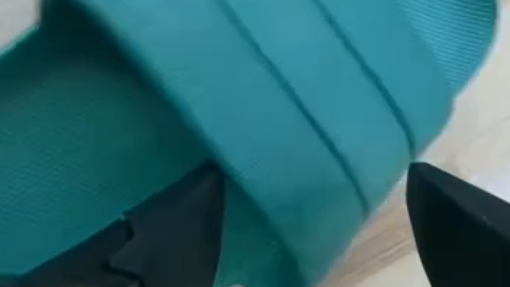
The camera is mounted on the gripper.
How far must you still advance to be level with the green slide near (x=262, y=38)? Answer: It's 14 mm.
To center the gripper's aim on the green slide near (x=262, y=38), which vertical direction in the camera picture? Answer: It's up.
Align with the green slide near (x=262, y=38): left or right? Answer: Confirmed: left.
